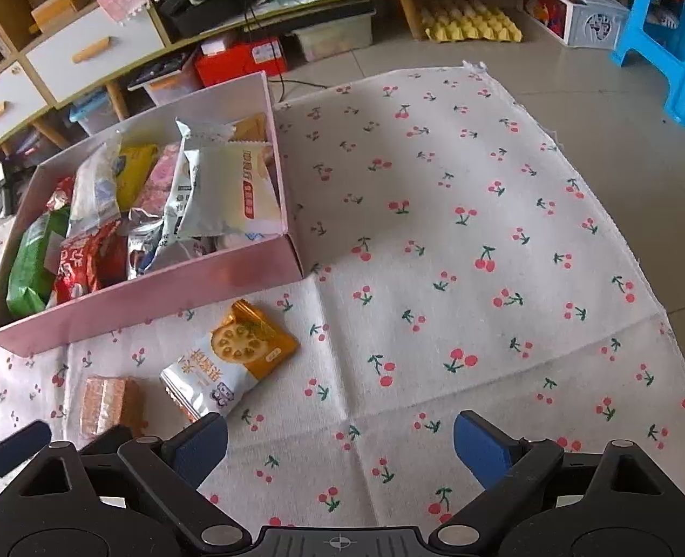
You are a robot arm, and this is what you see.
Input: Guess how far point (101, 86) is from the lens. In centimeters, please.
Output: I'd say 91.4 cm.
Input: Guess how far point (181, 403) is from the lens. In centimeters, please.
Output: I'd say 20.5 cm.
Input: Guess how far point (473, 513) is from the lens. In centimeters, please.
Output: I'd say 5.8 cm.
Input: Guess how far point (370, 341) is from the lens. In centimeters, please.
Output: I'd say 21.6 cm.
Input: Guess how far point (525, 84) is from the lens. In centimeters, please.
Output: I'd say 83.2 cm.
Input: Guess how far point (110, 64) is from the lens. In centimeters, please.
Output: I'd say 81.6 cm.
